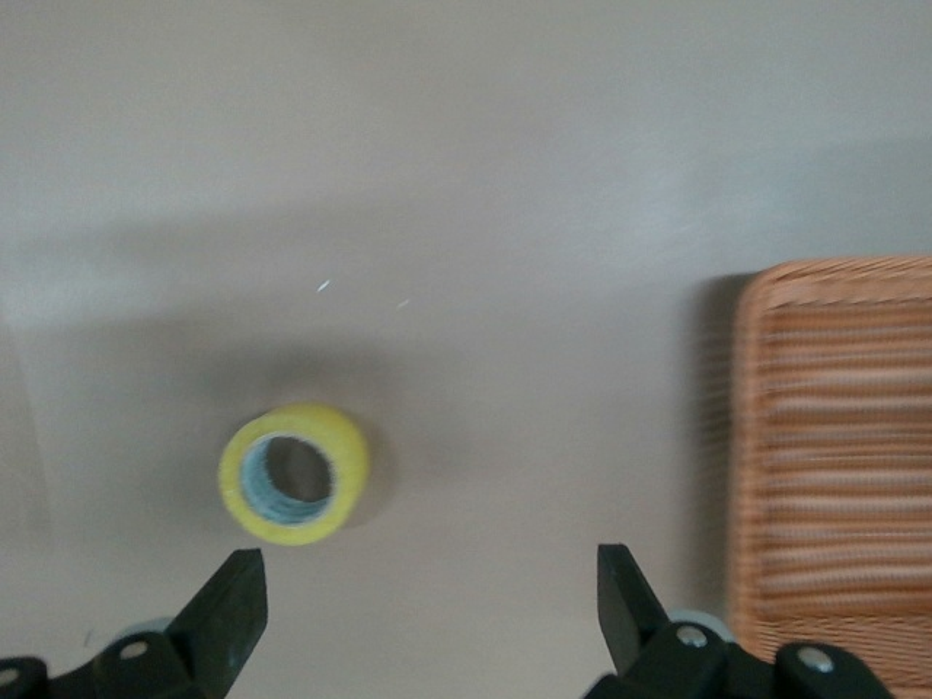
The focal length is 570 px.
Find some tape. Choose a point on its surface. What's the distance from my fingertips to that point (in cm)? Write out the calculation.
Where the fingertips would meet: pixel (432, 556), depth ~ 16.4 cm
Tape: pixel (286, 520), depth ~ 43.1 cm
Ahead = object depth - fingertip depth = 43.1 - 16.4 = 26.7 cm
Right of the fingertips ~ -13.0 cm
Down from the fingertips ~ 7.0 cm
Distance = sqrt(ahead**2 + right**2 + down**2) = sqrt(26.7**2 + (-13.0)**2 + 7.0**2) = 30.5 cm
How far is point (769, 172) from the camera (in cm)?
43.8
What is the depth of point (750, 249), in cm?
44.5
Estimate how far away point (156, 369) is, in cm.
45.9
